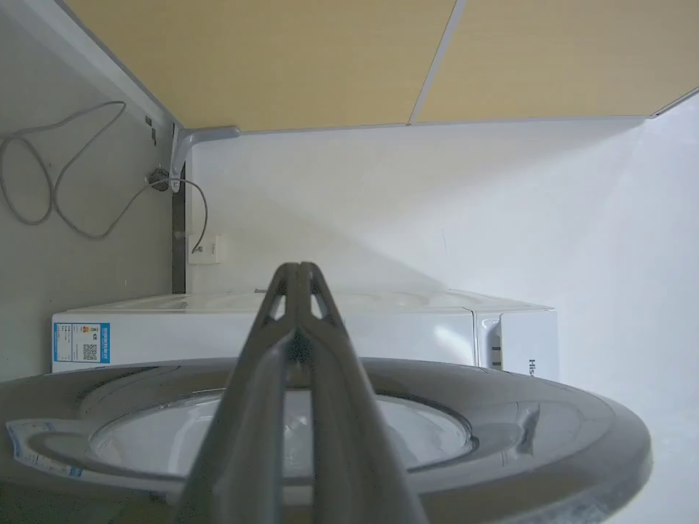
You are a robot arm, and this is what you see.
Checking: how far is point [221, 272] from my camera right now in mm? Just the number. 1077
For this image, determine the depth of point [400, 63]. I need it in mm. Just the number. 783
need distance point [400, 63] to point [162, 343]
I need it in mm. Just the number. 742
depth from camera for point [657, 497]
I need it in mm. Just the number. 1026
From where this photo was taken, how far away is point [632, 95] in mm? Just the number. 935
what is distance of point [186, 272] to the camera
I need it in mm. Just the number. 1078
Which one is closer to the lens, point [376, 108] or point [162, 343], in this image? point [162, 343]
